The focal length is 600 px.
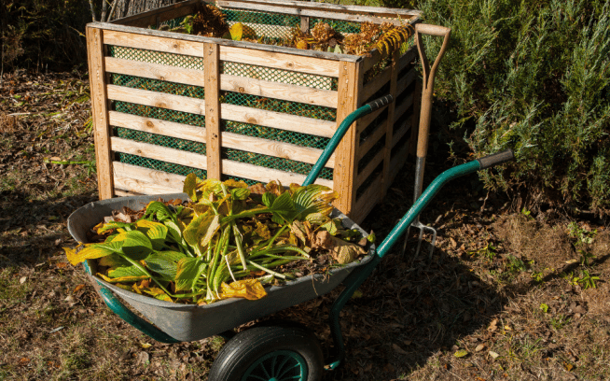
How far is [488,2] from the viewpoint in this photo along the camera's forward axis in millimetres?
4063

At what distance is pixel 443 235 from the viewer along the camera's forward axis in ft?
14.6

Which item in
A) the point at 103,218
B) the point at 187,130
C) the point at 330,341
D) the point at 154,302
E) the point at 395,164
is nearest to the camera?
the point at 154,302

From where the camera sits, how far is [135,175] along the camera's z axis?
14.6 ft

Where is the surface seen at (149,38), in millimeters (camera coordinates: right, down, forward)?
(-1029, -1003, 3980)

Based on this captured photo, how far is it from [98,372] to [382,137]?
101 inches

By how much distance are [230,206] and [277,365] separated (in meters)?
0.80

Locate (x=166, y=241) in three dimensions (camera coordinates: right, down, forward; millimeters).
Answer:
(-636, 234, 2746)

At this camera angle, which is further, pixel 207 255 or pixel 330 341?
pixel 330 341

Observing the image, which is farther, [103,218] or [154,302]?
[103,218]

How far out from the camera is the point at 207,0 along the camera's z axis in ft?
17.5

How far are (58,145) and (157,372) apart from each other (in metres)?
3.26

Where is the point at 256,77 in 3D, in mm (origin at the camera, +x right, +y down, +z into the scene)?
(-314, -725, 3869)

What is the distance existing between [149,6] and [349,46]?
2.85 m

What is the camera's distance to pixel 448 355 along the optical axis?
3.43 meters

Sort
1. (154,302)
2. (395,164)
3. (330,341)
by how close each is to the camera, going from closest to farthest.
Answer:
(154,302)
(330,341)
(395,164)

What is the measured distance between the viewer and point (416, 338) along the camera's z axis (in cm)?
356

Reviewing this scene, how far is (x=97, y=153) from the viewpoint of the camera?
177 inches

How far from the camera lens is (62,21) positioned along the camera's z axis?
6799 millimetres

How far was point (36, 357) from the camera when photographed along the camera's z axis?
10.8 ft

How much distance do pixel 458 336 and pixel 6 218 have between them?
3.44m

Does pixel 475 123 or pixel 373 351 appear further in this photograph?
pixel 475 123

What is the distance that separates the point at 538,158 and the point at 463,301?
3.60ft
